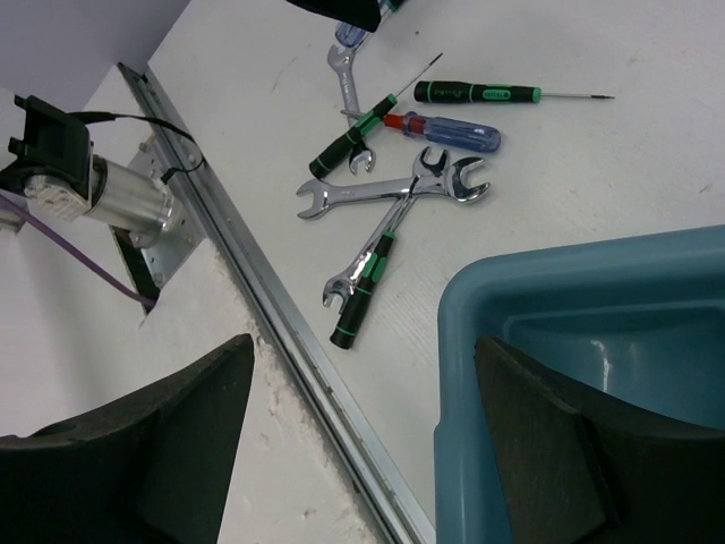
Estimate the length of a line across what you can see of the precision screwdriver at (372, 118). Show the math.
Actual size: about 15.0 cm
Endpoints: (313, 174), (442, 54)
Size in the image = sqrt((442 - 313)^2 + (174 - 54)^2) = 176 px
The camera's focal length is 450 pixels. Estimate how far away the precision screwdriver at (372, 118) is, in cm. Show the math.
Distance = focal length * actual size / size in the image = 450 * 15.0 / 176 = 38.4 cm
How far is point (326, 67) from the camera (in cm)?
43.9
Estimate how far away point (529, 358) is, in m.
0.117
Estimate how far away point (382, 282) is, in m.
0.354
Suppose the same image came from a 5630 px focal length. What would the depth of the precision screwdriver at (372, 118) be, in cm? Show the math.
Distance = focal length * actual size / size in the image = 5630 * 15.0 / 176 = 479.8 cm
